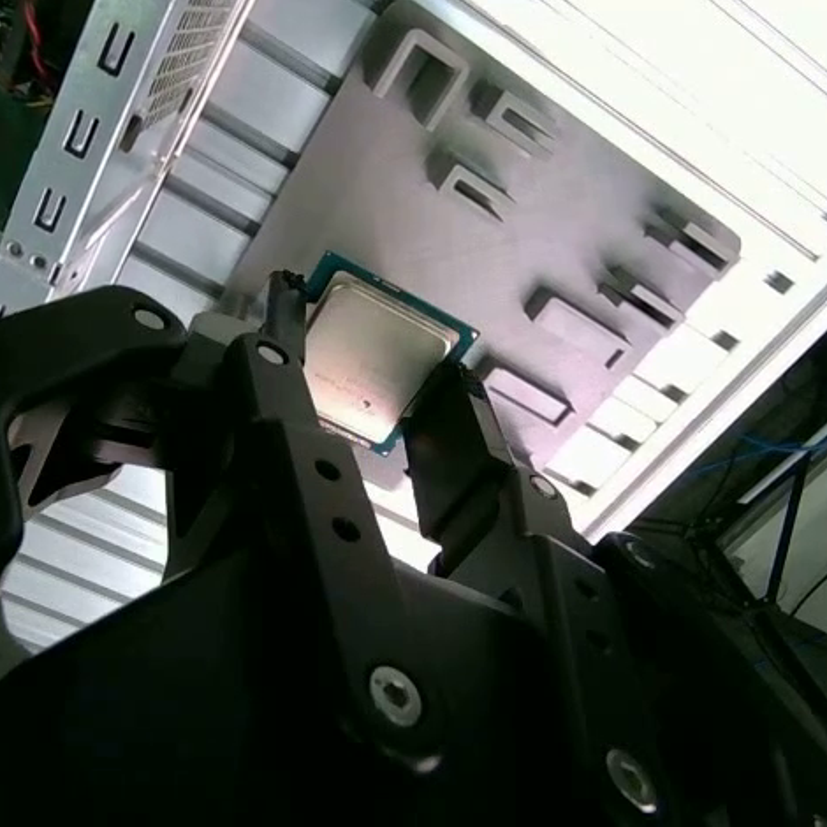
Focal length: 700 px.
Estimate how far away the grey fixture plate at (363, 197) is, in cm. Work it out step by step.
Physical size: about 21.4 cm
Edges: (307, 144), (653, 344)
Apparent size = sqrt((653 - 307)^2 + (344 - 144)^2) = 400 px
Depth = focal length * physical size / apparent size = 700 * 21.4 / 400 = 37.4 cm
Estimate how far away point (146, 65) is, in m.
0.165
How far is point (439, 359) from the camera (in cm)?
15.4
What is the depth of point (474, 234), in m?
0.353
